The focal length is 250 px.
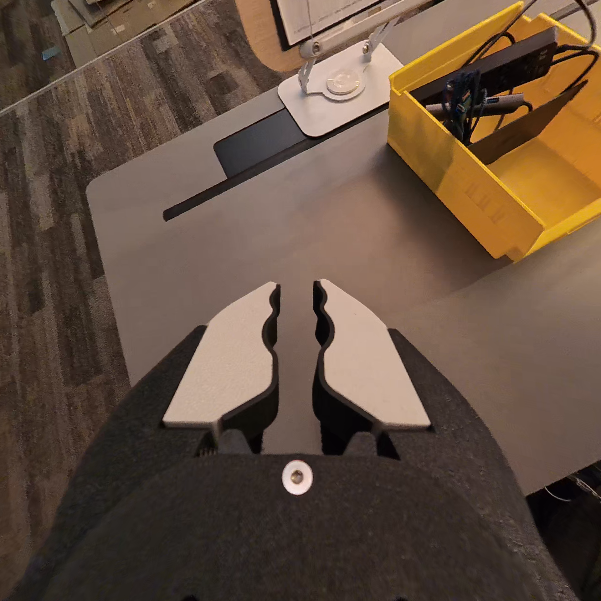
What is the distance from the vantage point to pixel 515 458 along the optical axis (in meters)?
0.292

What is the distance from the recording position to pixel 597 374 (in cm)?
30.3

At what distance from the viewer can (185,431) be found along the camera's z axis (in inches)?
2.39

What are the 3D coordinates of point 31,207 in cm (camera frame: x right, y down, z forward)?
(-168.6, -58.6, 158.2)

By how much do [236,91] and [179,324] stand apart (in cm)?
178.8

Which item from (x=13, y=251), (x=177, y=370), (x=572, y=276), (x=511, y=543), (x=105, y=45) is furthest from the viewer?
(x=105, y=45)

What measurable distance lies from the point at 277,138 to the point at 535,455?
1.990ft

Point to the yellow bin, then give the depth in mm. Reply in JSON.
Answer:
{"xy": [487, 182], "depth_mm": 294}

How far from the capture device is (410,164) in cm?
41.1

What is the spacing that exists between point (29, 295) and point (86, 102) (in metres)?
1.428

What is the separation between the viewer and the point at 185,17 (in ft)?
6.142

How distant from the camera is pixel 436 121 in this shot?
31.3 centimetres

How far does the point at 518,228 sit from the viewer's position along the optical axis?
11.44 inches

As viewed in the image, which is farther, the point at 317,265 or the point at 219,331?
the point at 317,265

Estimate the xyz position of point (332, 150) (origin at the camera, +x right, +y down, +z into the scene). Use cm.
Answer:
(5.8, -26.8, 44.9)

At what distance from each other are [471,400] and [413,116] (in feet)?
1.245

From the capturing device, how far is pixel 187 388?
0.071 metres

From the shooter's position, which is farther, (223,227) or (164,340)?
(223,227)
